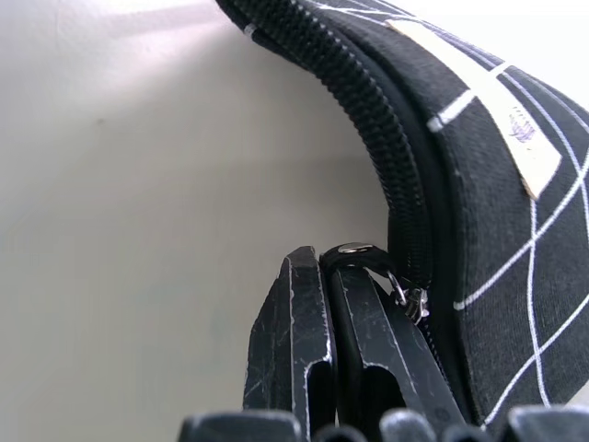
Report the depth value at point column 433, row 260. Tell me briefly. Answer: The depth of point column 433, row 260 is 7.3cm.
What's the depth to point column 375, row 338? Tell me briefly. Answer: Along the camera's viewing axis, point column 375, row 338 is 6.2cm out.
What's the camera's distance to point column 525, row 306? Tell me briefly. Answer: The depth of point column 525, row 306 is 8.6cm.
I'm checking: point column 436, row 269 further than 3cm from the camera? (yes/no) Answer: yes
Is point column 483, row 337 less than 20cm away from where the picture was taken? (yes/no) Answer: yes
